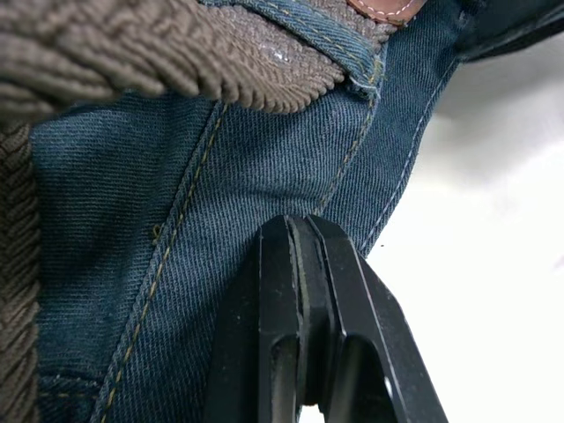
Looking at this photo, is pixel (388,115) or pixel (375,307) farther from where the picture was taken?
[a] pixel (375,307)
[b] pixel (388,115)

[b]

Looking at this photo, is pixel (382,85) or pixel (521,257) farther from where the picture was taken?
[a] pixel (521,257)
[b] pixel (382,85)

[a]

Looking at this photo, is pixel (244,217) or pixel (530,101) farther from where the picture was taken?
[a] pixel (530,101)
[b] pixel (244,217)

[a]

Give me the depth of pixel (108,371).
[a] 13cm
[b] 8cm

[b]

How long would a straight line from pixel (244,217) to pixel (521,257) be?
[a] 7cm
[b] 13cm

[b]

